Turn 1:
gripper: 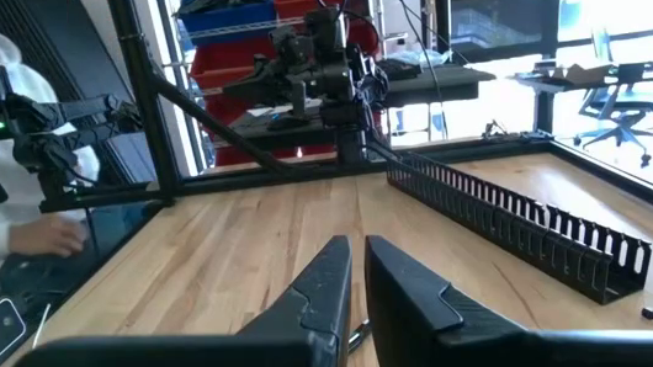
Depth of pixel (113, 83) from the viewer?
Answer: 291.7 cm
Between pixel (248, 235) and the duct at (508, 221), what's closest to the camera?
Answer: The duct at (508, 221)
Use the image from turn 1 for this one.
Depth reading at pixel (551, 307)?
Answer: 34.8 cm
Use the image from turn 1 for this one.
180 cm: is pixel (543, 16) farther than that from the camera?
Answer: Yes
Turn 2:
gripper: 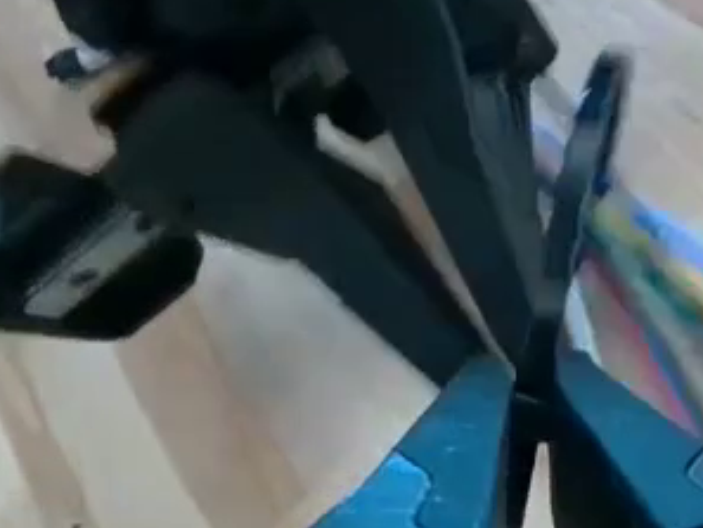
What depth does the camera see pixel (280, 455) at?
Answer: 19.9 cm
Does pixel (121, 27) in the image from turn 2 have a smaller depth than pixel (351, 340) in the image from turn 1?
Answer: Yes
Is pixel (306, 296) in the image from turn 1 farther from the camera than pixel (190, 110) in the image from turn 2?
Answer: No
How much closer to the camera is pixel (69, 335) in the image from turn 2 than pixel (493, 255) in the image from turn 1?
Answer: 24.3 cm
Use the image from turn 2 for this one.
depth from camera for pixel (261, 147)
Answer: 12.8 cm
